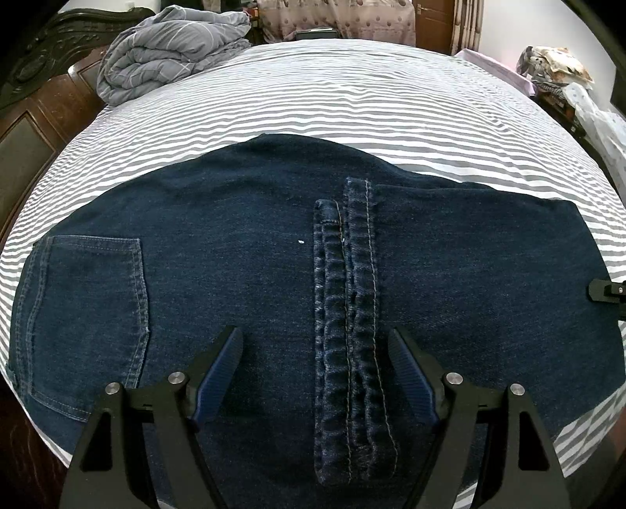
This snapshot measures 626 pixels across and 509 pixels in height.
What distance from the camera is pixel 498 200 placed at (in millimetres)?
138

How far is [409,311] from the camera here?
0.111m

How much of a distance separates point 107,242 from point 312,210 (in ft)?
0.521

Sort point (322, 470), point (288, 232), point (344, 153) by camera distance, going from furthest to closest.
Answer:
point (344, 153) > point (288, 232) > point (322, 470)

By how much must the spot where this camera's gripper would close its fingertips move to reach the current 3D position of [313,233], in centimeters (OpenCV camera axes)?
(0.1, -5.1, 0.2)

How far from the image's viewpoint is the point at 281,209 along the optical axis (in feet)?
0.462

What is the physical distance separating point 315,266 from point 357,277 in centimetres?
2.2

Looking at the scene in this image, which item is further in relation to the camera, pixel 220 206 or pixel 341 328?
pixel 220 206

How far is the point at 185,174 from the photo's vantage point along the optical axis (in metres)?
0.156

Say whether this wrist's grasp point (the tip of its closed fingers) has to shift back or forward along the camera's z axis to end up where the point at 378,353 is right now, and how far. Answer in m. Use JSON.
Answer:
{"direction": "back", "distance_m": 0.027}

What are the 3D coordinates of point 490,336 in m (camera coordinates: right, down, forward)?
(0.096, 0.039, 0.101)

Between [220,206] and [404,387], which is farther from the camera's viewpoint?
[220,206]

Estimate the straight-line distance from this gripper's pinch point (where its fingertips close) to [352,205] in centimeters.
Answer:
7.4

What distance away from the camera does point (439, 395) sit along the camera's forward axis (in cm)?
6.1

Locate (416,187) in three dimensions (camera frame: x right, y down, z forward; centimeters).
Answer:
(6.9, -5.1, 14.6)

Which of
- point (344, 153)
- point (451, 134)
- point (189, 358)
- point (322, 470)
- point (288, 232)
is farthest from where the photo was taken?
point (451, 134)

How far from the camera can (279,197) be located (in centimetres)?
14.5

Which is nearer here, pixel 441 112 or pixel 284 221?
pixel 284 221

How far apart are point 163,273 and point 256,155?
0.339 ft

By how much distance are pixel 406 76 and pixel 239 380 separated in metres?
0.562

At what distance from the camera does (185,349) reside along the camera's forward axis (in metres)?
0.106

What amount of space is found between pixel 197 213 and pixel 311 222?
77 millimetres

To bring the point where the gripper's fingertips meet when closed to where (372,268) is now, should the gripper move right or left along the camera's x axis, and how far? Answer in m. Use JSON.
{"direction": "right", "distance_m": 0.031}

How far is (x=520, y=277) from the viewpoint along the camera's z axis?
11.5cm

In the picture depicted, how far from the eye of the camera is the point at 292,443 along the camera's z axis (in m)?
0.085

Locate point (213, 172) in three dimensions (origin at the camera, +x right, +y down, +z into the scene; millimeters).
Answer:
(-73, -66, 156)

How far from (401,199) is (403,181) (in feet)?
0.063
